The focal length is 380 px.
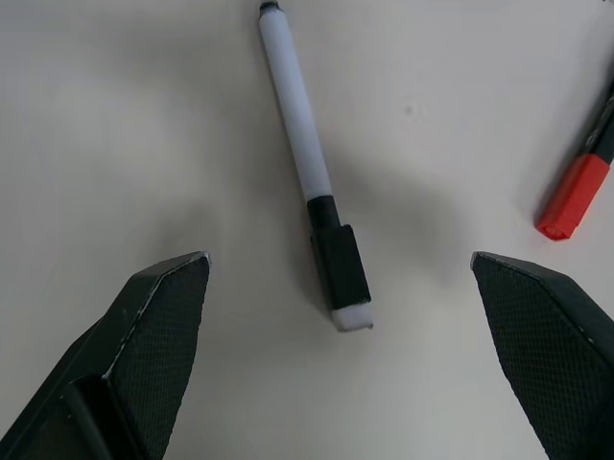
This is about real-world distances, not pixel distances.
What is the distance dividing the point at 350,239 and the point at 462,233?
0.136ft

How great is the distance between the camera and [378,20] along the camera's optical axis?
0.140 metres

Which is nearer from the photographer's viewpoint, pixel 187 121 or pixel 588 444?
pixel 588 444

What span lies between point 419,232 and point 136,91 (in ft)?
0.340

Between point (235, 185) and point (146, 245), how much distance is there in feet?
0.108

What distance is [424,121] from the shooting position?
0.136m

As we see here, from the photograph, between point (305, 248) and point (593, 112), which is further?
point (593, 112)

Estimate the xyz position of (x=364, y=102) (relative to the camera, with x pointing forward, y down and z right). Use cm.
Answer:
(13.4, -4.6, 2.0)

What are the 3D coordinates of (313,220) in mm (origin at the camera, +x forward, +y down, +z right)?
(121, -4, 2)

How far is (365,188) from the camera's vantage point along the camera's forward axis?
0.420 ft

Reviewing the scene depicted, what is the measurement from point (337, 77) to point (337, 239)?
60 millimetres

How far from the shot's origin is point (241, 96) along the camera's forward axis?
127mm

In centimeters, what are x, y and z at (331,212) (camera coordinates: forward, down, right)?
(12.0, -0.6, 0.8)

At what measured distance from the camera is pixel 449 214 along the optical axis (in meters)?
0.130

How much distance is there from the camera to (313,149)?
125 millimetres

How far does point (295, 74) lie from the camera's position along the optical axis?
0.424 feet

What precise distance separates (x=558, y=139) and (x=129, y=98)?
0.157 m

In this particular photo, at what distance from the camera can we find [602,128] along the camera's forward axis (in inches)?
5.53

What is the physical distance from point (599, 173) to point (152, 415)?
0.523ft

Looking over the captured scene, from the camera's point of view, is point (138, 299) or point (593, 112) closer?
point (138, 299)

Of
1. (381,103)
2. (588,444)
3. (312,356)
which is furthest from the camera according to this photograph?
(381,103)

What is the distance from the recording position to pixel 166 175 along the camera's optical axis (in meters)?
0.119

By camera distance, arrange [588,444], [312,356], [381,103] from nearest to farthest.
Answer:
[588,444] → [312,356] → [381,103]
